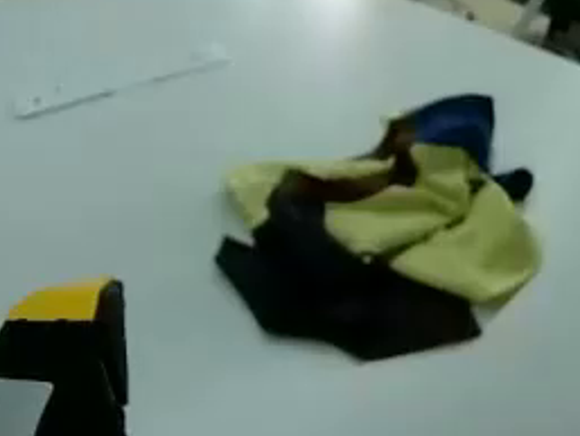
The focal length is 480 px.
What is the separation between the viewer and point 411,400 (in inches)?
10.86

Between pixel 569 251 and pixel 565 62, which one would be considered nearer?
pixel 569 251

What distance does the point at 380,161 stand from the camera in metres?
0.394

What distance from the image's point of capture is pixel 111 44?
2.144 ft

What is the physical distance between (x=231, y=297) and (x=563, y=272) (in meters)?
0.249

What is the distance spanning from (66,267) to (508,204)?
0.345m

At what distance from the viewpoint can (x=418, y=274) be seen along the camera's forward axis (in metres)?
0.333

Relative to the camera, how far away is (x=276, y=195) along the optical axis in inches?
14.08

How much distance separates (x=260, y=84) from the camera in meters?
0.563

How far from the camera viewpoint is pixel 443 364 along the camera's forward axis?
0.289 metres

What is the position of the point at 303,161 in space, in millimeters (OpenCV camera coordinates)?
(13, -53, 448)

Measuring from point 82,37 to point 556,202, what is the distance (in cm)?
69.0

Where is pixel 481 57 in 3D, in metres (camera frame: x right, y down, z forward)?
(0.281, -0.230, 0.634)

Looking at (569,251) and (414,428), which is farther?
(569,251)

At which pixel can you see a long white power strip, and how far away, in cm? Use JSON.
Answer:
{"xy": [116, 82], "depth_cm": 55.8}

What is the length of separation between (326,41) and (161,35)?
25.5cm

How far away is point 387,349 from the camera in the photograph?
0.298 m
